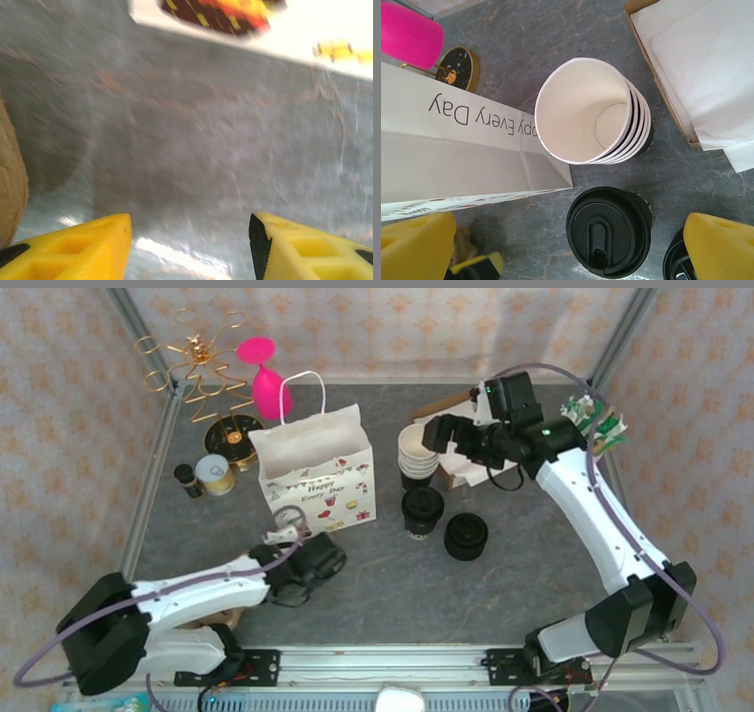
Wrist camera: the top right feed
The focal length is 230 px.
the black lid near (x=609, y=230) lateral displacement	right 0.037 m
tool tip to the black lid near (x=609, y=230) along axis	0.087 m
